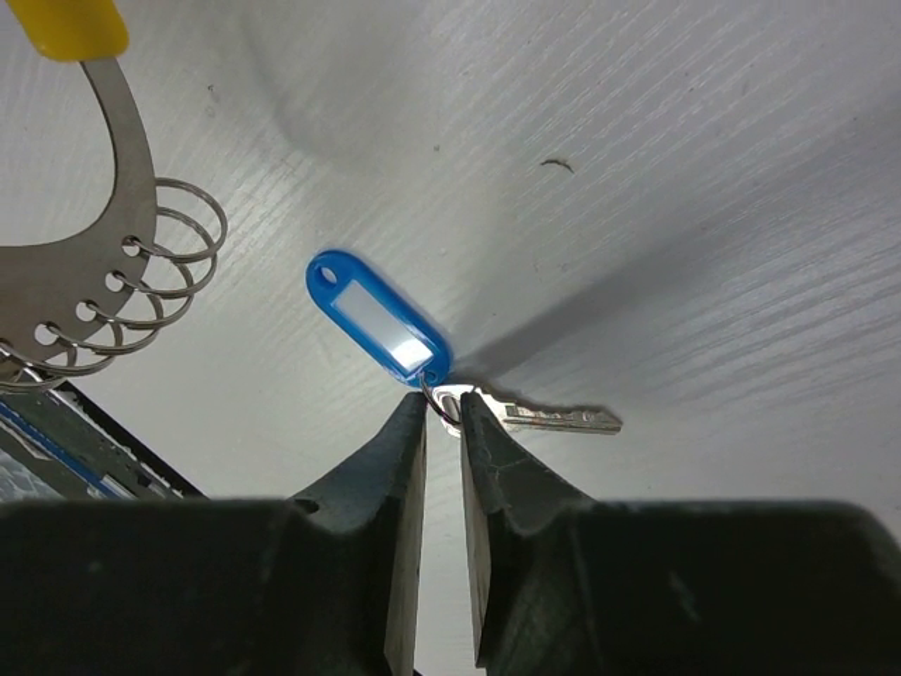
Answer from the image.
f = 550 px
Judged from the camera's view, is the sentence 'the yellow segment is not on the gripper's left' true or false?
false
If you set aside whichever of the yellow segment and the blue tag at (348, 292) is farther from the camera, is the blue tag at (348, 292) what remains?
no
Camera's view: is leftward or rightward the way to push the blue tag at (348, 292) so it ends up touching the yellow segment?
leftward
Ranked by vertical place in the image, with rank 1 nearest the top edge, which of the yellow segment or the blue tag at (348, 292) has the higher-numbered rank?
the blue tag
